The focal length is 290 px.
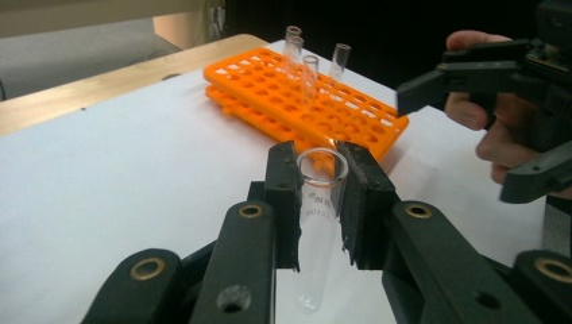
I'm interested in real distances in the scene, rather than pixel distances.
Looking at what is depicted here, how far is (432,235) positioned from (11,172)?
14.00 inches

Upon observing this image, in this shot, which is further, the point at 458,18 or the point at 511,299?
the point at 458,18

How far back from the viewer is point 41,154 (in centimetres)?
29.2

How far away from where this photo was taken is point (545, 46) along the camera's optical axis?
189mm

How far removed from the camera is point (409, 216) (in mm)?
70

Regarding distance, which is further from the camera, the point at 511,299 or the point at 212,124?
the point at 212,124

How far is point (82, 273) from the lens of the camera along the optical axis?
216mm

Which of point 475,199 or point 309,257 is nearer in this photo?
point 309,257

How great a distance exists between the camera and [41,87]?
1466 mm

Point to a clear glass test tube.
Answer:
(315,223)

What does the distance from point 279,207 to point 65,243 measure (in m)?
0.235

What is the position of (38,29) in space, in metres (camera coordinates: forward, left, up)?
(1.205, 1.025, 0.551)

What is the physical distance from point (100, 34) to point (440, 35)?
83.25 inches

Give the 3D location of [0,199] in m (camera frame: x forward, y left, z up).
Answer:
(0.250, 0.244, -0.032)

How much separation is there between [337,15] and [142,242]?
1161mm

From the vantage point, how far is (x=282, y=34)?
4.677ft

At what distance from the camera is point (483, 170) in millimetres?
381

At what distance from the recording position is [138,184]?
28.4cm
